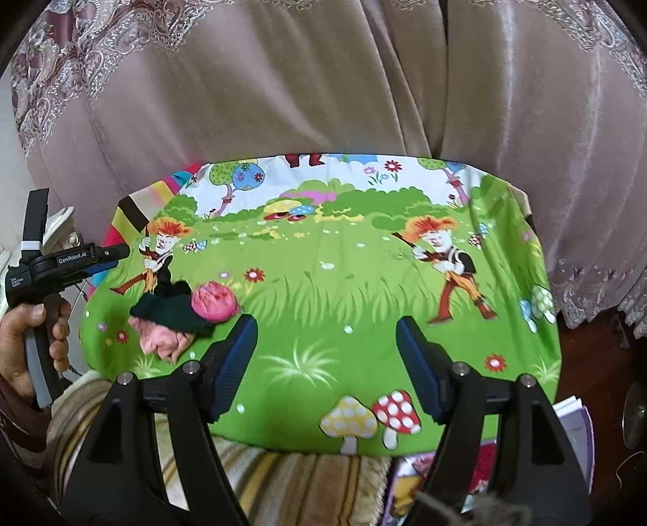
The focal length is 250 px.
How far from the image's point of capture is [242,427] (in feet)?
0.750

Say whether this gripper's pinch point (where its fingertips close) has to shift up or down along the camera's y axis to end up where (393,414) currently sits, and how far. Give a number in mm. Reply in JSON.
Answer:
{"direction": "down", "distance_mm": 147}

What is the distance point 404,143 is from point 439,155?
0.104 metres

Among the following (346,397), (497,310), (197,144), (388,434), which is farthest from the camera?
(197,144)

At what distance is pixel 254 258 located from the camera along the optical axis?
17.49 inches

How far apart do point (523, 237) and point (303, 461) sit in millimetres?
435

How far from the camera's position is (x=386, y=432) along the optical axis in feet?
0.705

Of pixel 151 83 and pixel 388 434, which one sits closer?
pixel 388 434

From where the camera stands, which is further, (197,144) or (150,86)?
(197,144)

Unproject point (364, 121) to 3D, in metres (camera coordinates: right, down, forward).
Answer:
(0.090, -0.305, 0.525)

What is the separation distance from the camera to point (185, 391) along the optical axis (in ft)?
0.202

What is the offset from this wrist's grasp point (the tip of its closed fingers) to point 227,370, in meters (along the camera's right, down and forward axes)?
(-0.038, 0.008, -0.049)

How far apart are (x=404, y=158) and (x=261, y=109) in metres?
0.378

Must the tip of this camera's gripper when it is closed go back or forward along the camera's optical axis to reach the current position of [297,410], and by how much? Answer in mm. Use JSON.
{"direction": "forward", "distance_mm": 116}

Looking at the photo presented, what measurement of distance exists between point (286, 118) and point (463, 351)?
1.921ft

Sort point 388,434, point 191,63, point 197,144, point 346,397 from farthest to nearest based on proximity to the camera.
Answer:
point 197,144, point 191,63, point 346,397, point 388,434

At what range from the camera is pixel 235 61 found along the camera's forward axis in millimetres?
396

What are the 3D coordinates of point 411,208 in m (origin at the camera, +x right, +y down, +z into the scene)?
(0.185, -0.094, 0.518)

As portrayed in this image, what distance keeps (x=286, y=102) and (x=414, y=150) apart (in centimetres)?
34.0

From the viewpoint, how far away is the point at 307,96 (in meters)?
0.479

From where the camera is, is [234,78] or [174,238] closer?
[234,78]

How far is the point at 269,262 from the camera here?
432mm

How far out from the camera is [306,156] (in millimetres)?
623

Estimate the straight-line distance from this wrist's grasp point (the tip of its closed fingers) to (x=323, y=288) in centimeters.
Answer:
25.1

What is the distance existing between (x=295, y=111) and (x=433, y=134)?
1.112 feet

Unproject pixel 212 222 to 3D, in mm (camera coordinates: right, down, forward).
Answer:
(-276, -70, 554)

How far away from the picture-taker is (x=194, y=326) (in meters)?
0.302
